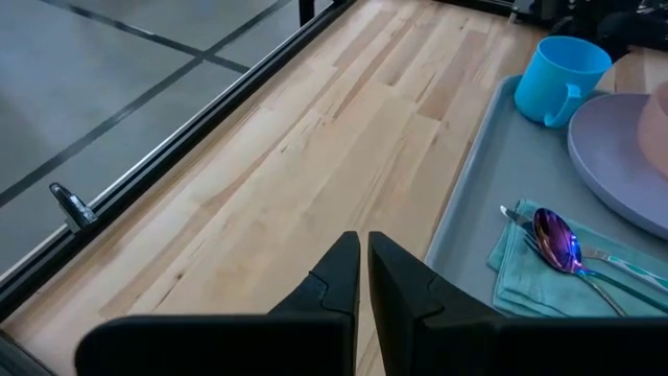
- Is the spoon at <552, 235> located at the right of the gripper, in this picture?
Options: No | Yes
- Yes
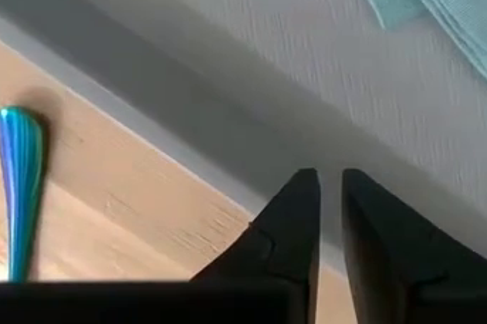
- Is the iridescent blue utensil at <17, 172> located at the right of the gripper, in this picture?
Options: No | Yes
- No
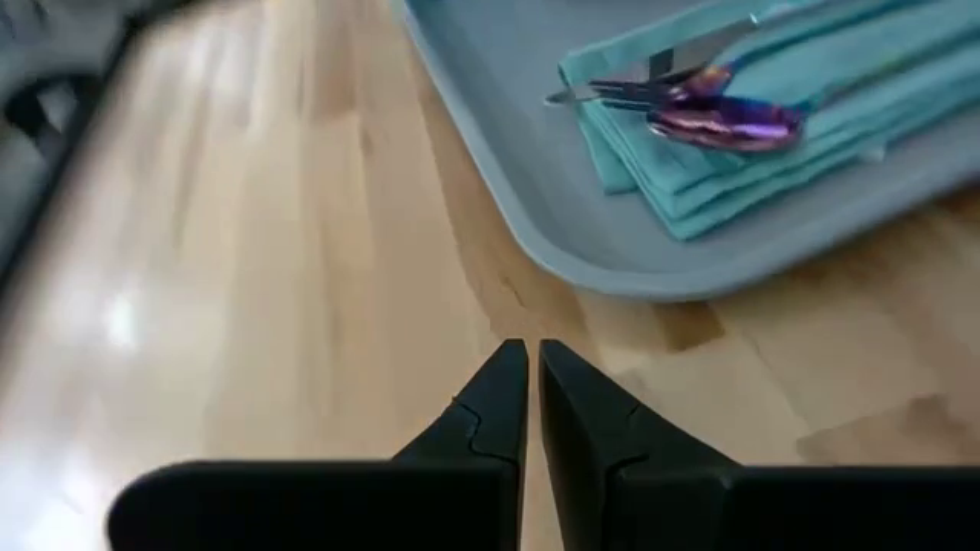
- Is the fork at <625, 91> located at the right of the gripper, in this picture?
Options: No | Yes
- Yes
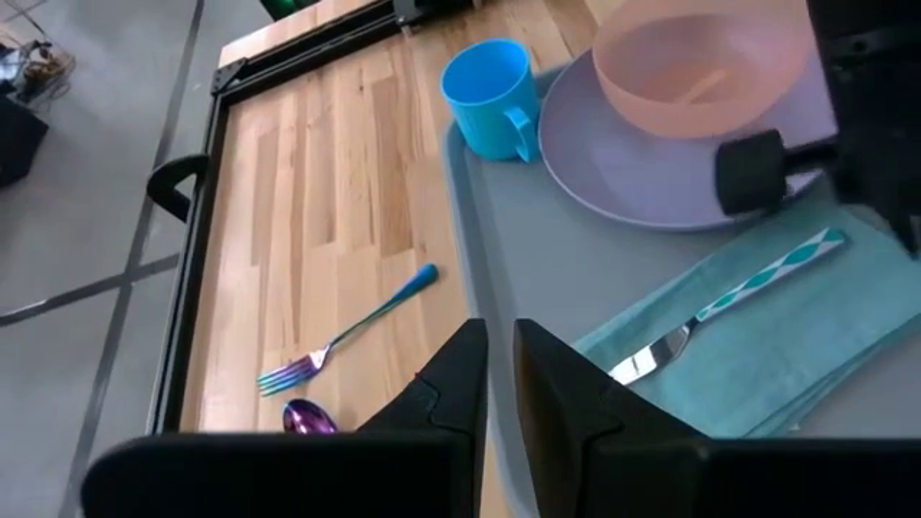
- Is the knife at <720, 302> located at the right of the gripper, in this picture?
Options: Yes | No
- Yes
